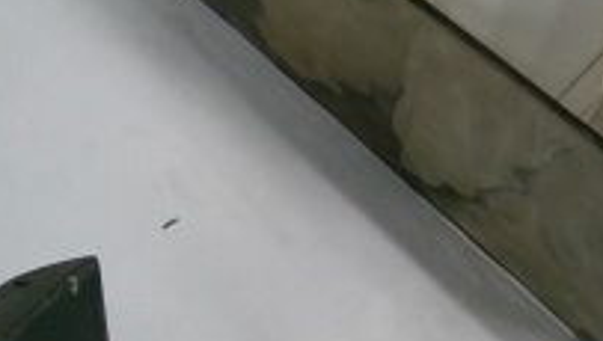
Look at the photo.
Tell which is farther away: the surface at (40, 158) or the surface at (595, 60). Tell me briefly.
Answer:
That would be the surface at (40, 158).
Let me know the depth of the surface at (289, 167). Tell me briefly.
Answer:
The surface at (289, 167) sits about 0.238 meters away.
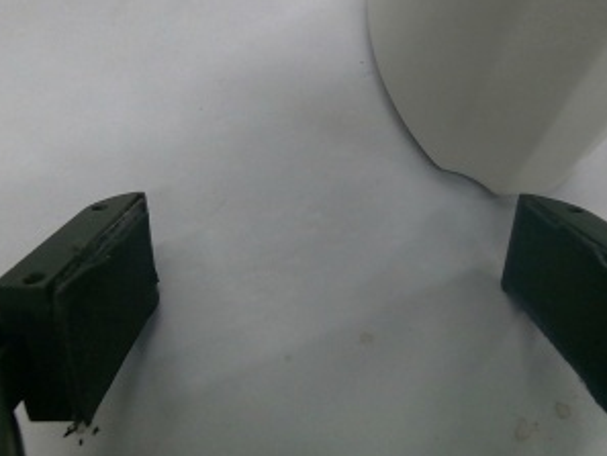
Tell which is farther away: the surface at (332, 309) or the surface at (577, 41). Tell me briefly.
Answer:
That would be the surface at (332, 309).
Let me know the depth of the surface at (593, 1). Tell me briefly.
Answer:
The surface at (593, 1) sits about 0.068 meters away.
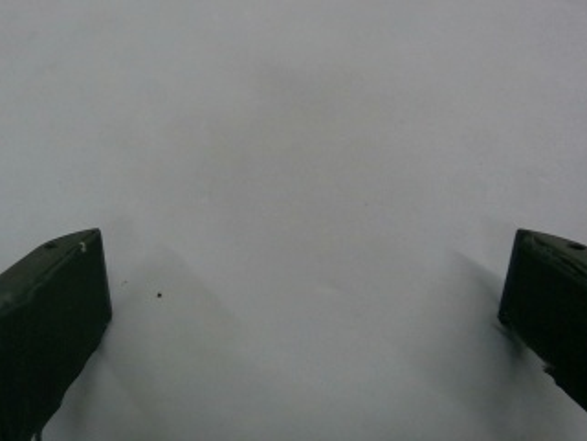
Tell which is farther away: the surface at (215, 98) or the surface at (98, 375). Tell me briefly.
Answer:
That would be the surface at (215, 98).
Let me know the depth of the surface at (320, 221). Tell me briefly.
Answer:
The surface at (320, 221) sits about 0.107 meters away.
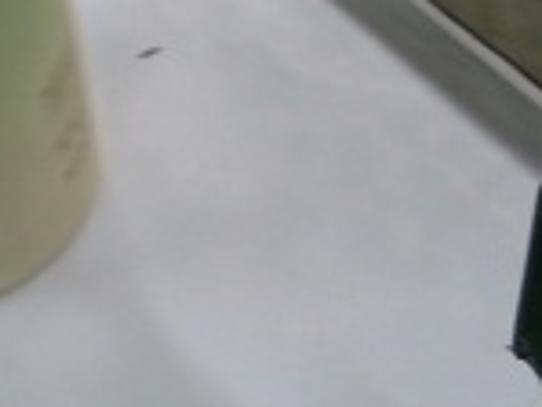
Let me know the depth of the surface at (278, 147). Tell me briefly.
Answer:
The surface at (278, 147) sits about 0.215 meters away.
